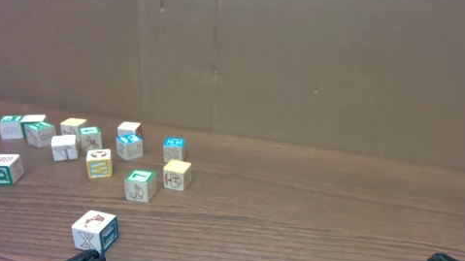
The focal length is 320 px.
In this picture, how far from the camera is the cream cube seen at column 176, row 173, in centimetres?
The distance from the camera to the cream cube seen at column 176, row 173 is 43 cm.
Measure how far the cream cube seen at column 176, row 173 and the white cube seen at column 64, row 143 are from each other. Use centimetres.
In the real scene, the cream cube seen at column 176, row 173 and the white cube seen at column 64, row 143 are separated by 19 cm, point to point.
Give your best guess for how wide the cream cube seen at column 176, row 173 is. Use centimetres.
The span of the cream cube seen at column 176, row 173 from edge to edge is 4 cm.
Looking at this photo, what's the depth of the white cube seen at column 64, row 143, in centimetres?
From the lens, the white cube seen at column 64, row 143 is about 47 cm away.
